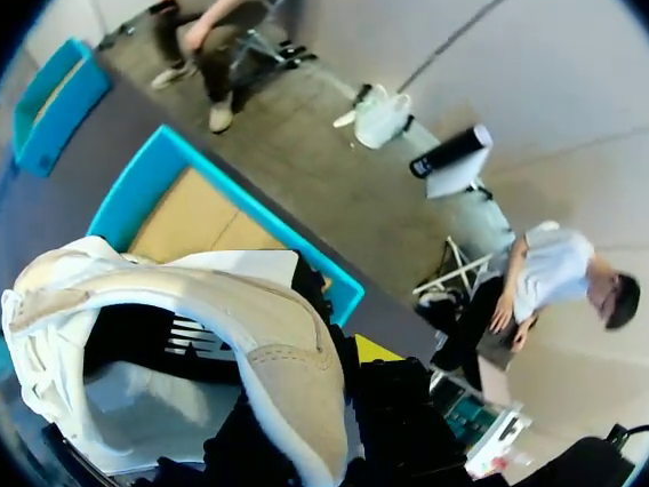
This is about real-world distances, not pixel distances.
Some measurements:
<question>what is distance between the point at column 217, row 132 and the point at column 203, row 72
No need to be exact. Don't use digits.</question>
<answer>thirty-eight centimetres</answer>
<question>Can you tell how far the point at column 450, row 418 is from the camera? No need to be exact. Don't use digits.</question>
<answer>ninety-three centimetres</answer>
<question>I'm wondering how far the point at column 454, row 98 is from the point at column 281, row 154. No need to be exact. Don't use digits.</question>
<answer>ninety-eight centimetres</answer>
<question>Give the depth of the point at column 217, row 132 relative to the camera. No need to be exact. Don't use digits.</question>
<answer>one hundred eleven centimetres</answer>
